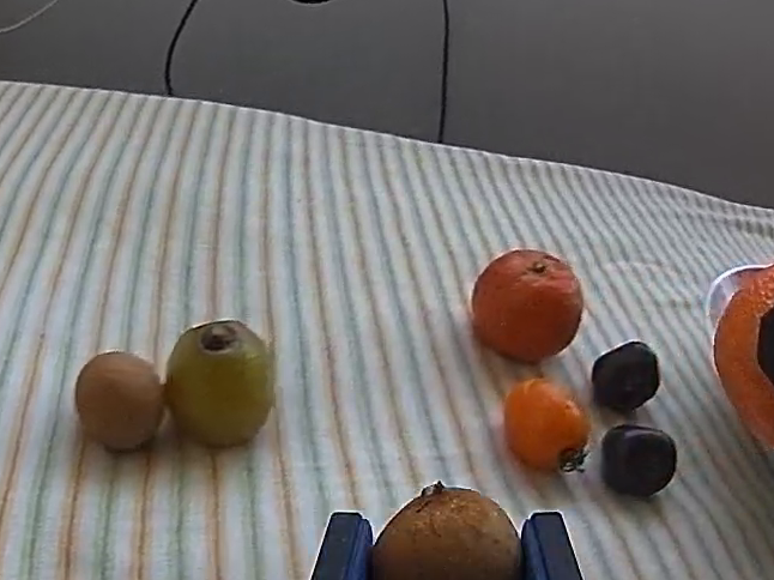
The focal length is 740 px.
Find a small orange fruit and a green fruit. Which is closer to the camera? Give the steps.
Small orange fruit: at (524, 309), depth ~ 24.8 cm
Green fruit: at (218, 363), depth ~ 18.6 cm
Depths: 18.6 < 24.8
Closer: green fruit
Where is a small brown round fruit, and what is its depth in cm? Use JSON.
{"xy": [445, 568], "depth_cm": 10.9}
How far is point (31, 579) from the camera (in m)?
0.145
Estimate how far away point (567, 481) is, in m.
0.223
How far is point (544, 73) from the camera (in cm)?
58.8
